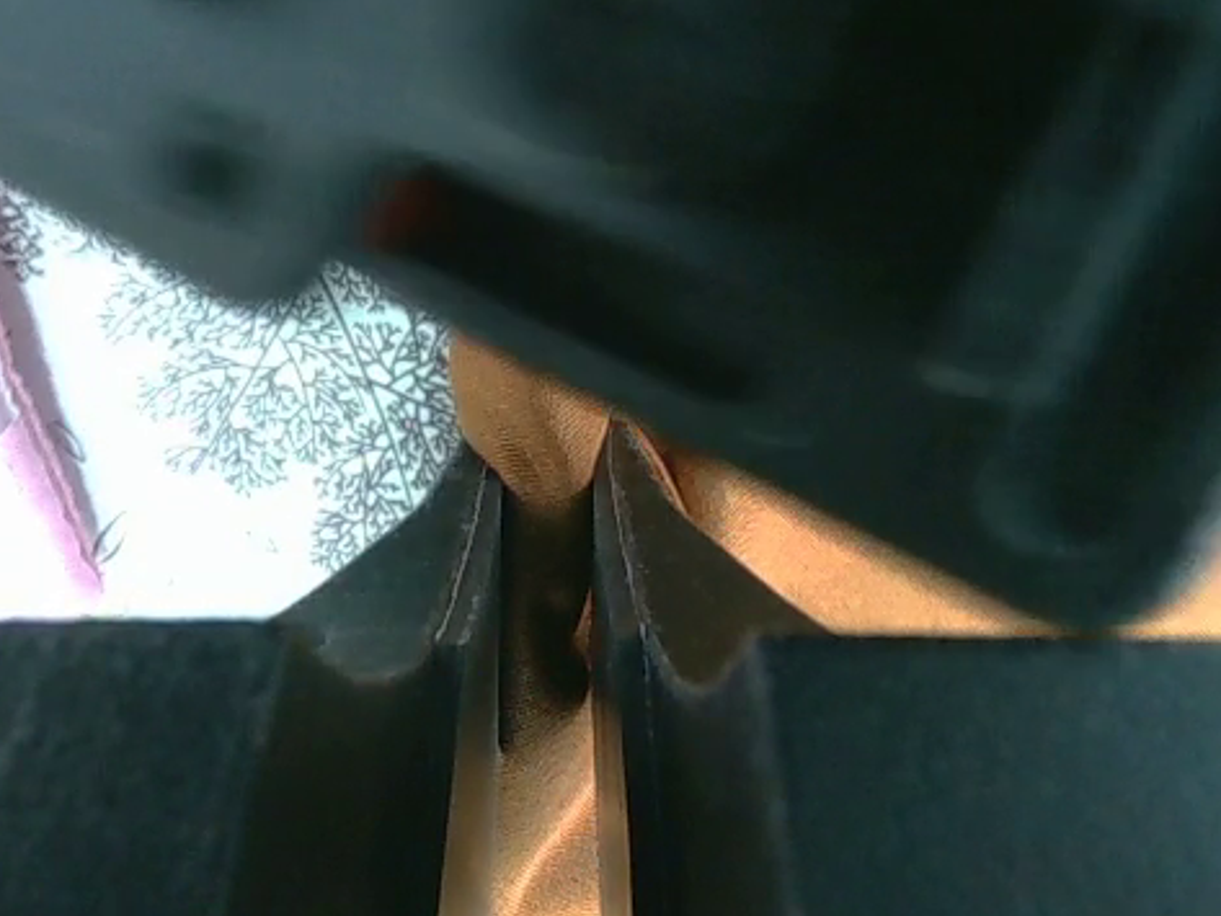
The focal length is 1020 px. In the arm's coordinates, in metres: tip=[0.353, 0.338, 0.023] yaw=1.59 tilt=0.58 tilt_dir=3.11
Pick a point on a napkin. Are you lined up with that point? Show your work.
Napkin: at (832, 576)
Going straight down, the gripper lands at: (551, 446)
Gap right in the picture: about 0.046 m
Gap up in the picture: about -0.025 m
Picture right, in the arm's axes = (cos(yaw), sin(yaw)) = (cos(1.59), sin(1.59)) = (-0.019, 1.000)
Picture up, in the arm's axes = (-sin(yaw), cos(yaw)) = (-1.000, -0.019)
Move = gap right * picture right + gap up * picture up = 0.046 * (-0.019, 1.000) + (-0.025) * (-1.000, -0.019) = (0.024, 0.046) m
Target = tip + move = (0.353, 0.338) + (0.024, 0.046) = (0.377, 0.384) m
Distance to move = sqrt(0.024^2 + 0.046^2) = 0.052 m
Lined up (within 0.02 m)? 0.052 >= 0.02, so no
